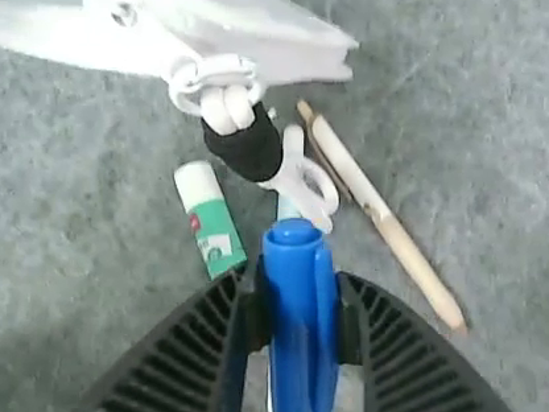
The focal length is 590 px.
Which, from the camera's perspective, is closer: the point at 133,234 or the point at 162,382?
the point at 162,382

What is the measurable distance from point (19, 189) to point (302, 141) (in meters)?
0.157

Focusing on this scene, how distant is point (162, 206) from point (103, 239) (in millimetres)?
35

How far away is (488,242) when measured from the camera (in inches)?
11.72

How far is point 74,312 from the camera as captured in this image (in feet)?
1.045

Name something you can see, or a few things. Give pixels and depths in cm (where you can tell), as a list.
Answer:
- blue marker (300, 325): 12.2 cm
- pouch (108, 1)

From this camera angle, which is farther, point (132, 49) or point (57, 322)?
point (57, 322)

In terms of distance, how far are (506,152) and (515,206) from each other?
0.102 feet

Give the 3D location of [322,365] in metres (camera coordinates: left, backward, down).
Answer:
(-0.010, -0.125, 0.033)

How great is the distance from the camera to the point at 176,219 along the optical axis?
324 millimetres

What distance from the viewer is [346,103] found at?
1.078 ft

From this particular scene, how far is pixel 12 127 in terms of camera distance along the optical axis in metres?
0.357

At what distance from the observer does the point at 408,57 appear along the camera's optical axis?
0.340m

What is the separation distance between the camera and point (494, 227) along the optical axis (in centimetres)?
29.9

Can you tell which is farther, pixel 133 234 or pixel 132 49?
pixel 133 234

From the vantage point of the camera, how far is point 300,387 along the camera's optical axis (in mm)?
126

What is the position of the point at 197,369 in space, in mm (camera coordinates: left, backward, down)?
(12, -100, 27)

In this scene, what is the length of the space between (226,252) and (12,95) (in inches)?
6.51
